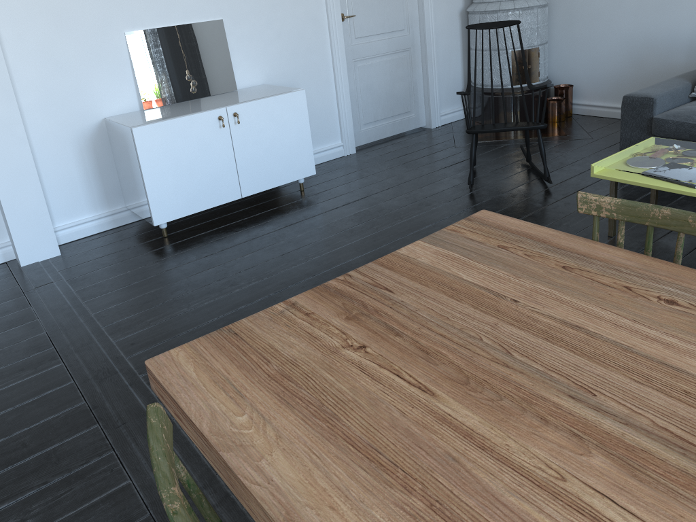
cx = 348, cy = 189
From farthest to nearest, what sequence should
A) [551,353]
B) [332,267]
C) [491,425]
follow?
[332,267] > [551,353] > [491,425]

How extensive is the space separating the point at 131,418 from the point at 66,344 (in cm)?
73

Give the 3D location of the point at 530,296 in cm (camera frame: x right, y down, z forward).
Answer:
(39, 23, 127)

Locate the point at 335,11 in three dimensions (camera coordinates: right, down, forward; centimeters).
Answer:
(-10, -142, 475)

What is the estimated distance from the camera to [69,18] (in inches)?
143

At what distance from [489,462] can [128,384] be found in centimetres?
186

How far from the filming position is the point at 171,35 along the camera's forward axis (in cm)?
402

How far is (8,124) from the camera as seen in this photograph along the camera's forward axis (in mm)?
3369

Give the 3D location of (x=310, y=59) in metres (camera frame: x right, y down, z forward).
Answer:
(-0.30, -1.03, 4.73)

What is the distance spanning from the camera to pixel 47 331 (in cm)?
280

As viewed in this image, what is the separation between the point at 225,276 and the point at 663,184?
7.16 ft

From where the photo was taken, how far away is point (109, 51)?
12.5 ft

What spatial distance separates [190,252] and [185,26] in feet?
5.21

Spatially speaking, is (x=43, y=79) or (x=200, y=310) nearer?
(x=200, y=310)

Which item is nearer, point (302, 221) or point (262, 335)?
point (262, 335)

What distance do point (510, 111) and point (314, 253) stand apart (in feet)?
9.58

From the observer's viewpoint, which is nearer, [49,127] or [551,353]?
[551,353]

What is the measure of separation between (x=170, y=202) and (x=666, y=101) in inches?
128

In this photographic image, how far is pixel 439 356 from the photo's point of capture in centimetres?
111

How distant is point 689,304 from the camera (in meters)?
1.17

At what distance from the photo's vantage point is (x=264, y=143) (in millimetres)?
3985

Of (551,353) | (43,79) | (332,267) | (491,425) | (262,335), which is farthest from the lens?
(43,79)

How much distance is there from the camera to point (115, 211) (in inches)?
158
